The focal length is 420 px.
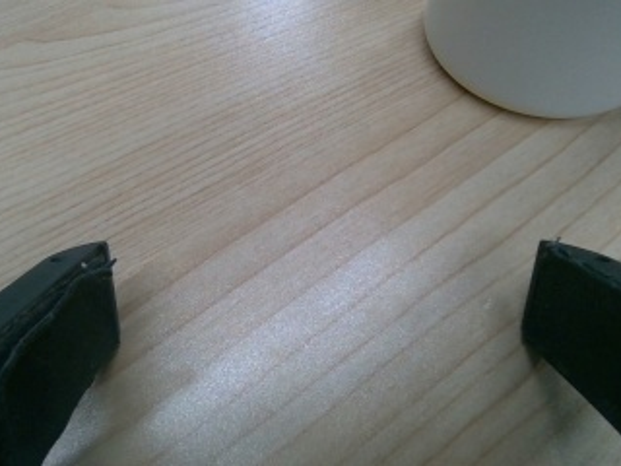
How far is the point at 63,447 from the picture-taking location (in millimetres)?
87

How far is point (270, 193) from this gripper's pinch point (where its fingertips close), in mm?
22

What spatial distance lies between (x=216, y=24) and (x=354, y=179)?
7.9cm

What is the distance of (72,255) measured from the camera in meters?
0.07

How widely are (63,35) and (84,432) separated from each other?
0.420 feet

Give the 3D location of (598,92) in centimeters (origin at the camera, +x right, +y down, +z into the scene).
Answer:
(8.4, -4.1, 13.1)

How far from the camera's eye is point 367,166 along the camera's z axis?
126mm

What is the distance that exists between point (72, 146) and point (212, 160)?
0.04m

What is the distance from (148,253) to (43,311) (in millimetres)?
47

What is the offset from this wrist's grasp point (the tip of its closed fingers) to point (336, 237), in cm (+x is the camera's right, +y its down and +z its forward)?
(0.7, -0.6, 0.1)

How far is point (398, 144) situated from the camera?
13.1 cm

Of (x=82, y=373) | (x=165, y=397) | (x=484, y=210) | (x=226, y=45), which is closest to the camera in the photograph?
(x=82, y=373)

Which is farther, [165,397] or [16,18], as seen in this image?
[16,18]

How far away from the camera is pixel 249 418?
0.09 m

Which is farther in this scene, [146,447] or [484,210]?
[484,210]

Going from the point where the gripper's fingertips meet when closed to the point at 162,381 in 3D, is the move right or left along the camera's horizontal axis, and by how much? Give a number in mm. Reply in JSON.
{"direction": "left", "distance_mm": 34}

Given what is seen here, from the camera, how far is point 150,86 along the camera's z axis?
132 mm

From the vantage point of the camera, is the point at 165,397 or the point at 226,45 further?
the point at 226,45

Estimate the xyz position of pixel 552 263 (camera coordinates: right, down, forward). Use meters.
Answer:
(0.046, 0.006, 0.084)

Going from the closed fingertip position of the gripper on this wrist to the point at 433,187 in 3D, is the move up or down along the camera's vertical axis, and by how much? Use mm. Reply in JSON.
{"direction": "up", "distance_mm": 21}

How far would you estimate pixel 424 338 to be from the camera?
0.346ft

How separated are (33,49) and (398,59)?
12.4cm

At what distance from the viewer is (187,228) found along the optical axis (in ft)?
0.37

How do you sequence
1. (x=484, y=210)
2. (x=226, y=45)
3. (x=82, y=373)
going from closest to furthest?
(x=82, y=373)
(x=484, y=210)
(x=226, y=45)

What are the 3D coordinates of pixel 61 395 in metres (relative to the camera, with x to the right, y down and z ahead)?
(-0.041, 0.026, 0.065)

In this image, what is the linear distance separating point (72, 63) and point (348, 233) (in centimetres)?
10.7

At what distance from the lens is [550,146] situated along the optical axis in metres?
0.14
